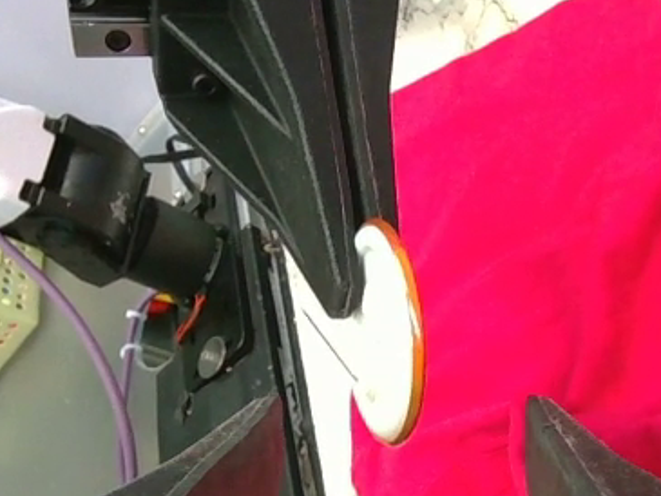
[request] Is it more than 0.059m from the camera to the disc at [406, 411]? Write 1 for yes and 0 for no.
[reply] 1
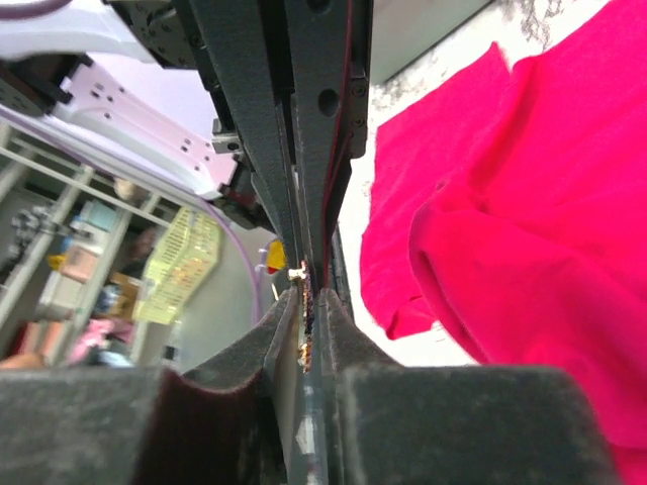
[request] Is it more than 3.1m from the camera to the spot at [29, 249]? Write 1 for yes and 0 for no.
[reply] 0
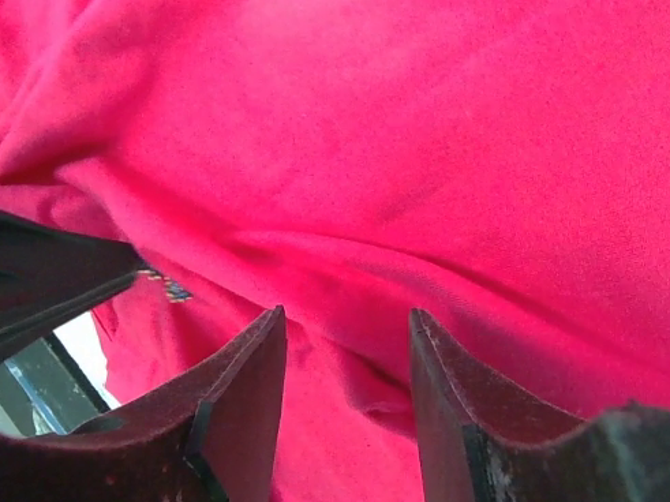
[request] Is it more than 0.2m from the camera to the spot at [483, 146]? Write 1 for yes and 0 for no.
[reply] 0
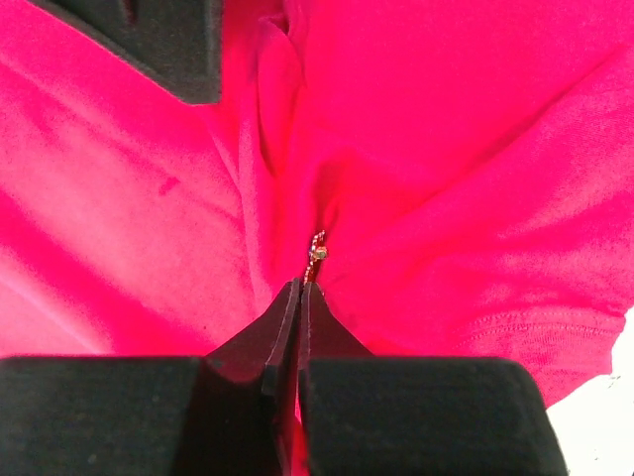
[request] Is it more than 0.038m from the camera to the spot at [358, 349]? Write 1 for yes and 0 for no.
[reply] 1
